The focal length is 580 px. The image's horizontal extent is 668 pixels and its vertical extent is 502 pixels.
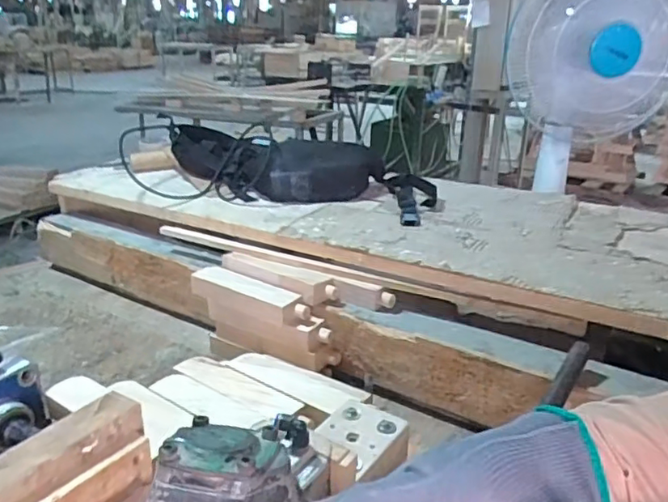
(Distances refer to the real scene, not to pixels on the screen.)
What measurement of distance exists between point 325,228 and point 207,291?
0.20 metres

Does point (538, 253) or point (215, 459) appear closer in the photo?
point (215, 459)

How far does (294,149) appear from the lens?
1.06m

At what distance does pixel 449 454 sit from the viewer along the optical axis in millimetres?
270

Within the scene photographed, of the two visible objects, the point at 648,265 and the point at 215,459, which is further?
the point at 648,265

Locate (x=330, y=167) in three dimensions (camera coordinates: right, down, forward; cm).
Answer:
(-0.7, -15.0, 103.9)

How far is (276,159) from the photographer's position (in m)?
1.08

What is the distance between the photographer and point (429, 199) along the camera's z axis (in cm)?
100.8

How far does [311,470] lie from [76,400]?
30.2 centimetres

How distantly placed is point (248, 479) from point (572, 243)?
71.3 cm

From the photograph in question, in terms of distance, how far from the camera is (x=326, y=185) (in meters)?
1.05

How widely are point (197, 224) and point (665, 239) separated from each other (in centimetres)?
74.1

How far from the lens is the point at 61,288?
115.3 centimetres

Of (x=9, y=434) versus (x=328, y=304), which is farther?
(x=328, y=304)

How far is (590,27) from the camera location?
1.58 metres

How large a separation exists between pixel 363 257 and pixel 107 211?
604 millimetres

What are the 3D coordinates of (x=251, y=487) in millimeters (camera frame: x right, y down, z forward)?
(-35, 101, 249)

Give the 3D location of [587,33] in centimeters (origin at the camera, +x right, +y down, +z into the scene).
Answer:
(69.7, -59.7, 159.9)

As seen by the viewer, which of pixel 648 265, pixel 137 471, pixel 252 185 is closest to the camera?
pixel 137 471

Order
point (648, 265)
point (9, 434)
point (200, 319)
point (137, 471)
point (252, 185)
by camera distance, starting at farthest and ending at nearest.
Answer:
point (252, 185) > point (200, 319) > point (648, 265) > point (9, 434) > point (137, 471)

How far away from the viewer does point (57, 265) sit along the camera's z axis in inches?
48.76

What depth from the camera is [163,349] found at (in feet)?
2.98

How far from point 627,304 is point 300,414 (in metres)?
0.40
